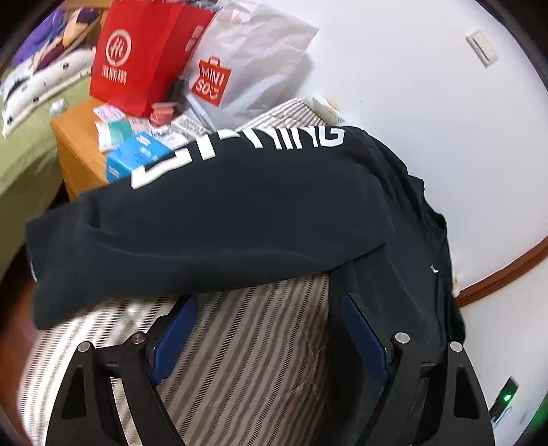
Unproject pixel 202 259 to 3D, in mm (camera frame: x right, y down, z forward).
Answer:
(-36, 13, 112)

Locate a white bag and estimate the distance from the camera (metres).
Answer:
(240, 62), 0.290 metres

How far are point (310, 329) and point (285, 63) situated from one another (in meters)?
0.449

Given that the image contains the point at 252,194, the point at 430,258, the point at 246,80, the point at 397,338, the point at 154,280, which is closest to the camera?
the point at 397,338

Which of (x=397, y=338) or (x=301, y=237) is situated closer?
(x=397, y=338)

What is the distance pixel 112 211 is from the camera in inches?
3.96

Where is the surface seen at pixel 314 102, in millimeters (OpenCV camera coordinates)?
(97, -280, 378)

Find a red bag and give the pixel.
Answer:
[137, 58]

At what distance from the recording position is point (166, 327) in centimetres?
7.6

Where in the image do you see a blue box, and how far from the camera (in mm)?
(137, 158), 243 mm

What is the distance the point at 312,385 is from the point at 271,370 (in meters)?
0.042

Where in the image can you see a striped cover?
(247, 343)

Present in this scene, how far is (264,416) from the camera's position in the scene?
9.9cm

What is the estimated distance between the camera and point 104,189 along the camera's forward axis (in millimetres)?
107

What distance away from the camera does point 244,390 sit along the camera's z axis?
0.103 m

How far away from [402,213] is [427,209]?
0.119m

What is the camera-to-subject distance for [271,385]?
113mm

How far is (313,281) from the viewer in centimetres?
17.6

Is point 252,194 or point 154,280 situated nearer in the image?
point 154,280

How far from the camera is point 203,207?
13.6cm
